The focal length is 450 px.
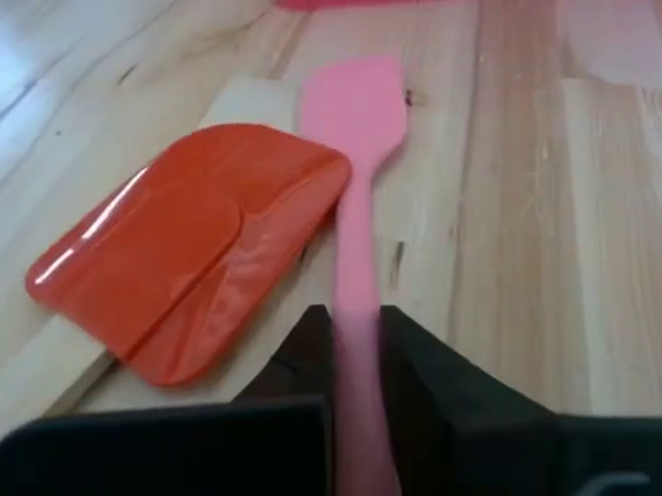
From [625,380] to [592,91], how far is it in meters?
0.079

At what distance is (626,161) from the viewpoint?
10.5 centimetres

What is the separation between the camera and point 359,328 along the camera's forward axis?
8.1 cm

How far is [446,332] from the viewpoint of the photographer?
0.272ft

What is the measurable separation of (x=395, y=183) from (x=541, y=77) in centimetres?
5.6

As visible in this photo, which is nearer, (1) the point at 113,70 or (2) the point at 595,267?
(2) the point at 595,267

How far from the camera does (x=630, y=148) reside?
10.8 cm

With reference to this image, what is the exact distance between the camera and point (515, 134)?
0.363ft

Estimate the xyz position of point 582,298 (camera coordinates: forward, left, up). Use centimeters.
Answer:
(8.7, -4.9, -1.0)

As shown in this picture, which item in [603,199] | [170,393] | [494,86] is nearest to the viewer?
[170,393]

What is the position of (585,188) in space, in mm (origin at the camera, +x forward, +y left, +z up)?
(101, -58, 14)

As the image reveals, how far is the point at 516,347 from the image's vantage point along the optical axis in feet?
0.267

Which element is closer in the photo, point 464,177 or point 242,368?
point 242,368

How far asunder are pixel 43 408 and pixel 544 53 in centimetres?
14.8

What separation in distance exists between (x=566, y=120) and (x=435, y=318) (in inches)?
2.61

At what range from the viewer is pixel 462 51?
130 mm

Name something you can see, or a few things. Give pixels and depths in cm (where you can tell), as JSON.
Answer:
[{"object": "wooden handle", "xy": [10, 389], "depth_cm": 7.9}, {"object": "pink spatula", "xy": [356, 112]}]

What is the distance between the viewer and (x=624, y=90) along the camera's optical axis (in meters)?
0.119
